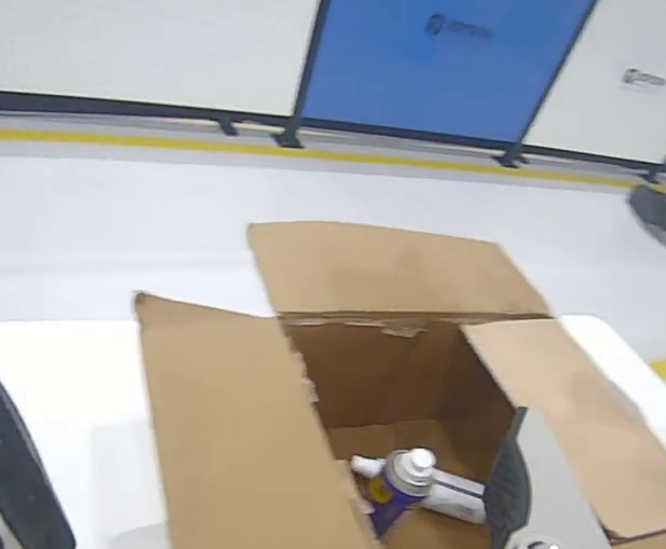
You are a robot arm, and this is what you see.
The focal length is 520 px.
> Looking from the camera, how much further away is the tube at <459, 493> than the point at <274, 375> in cm? Use a full sentence.
The tube at <459, 493> sits deeper in the scene than the point at <274, 375>, by 11.4 centimeters.
> Need to know if the point at <68, 382> is further from the camera than the point at <202, 366>. True or false?
True.
> From the camera, how far is the point at <429, 531> in cm? Use a full sentence.
In this image, the depth of the point at <429, 531> is roughly 47.1 centimeters.
> Would the point at <629, 277> be farther from the viewpoint than the point at <351, 242>? True or false?
True.
> Distance of the point at <558, 148> from the lens in cm? Use a full sentence.
The point at <558, 148> lies at roughly 340.0 centimeters from the camera.
> What is the Euclidean distance between the tube at <459, 493> and the point at <558, 148> in cm? Use a full sentence.
Taking depth into account, the tube at <459, 493> and the point at <558, 148> are 328.4 centimeters apart.
